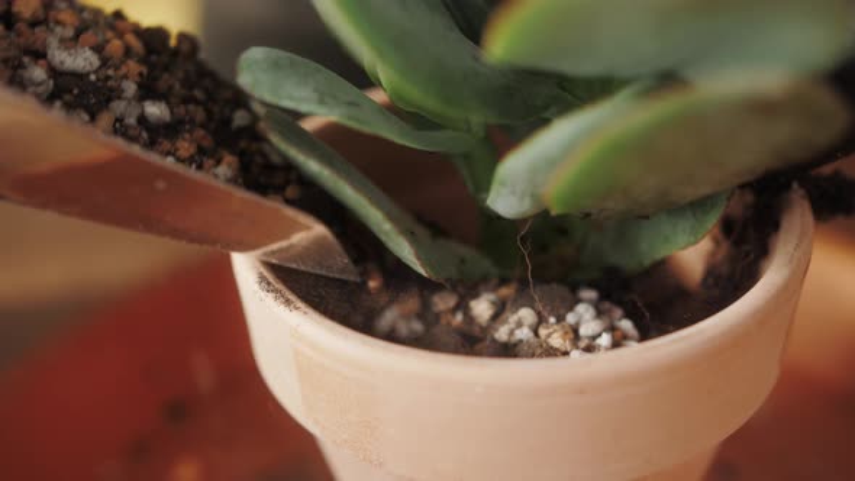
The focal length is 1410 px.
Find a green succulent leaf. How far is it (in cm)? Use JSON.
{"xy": [334, 99], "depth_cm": 21.6}
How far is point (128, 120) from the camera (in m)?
0.228
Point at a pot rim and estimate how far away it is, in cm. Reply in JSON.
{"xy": [594, 364], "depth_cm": 20.9}
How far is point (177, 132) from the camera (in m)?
0.234
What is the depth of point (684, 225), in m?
0.229
